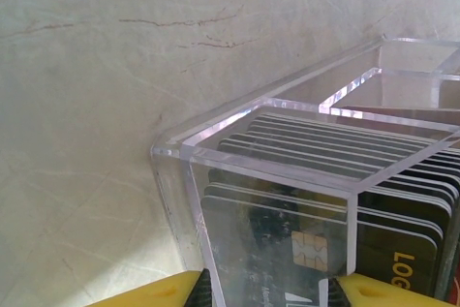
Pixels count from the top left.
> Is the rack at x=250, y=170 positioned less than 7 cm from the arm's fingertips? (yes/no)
yes
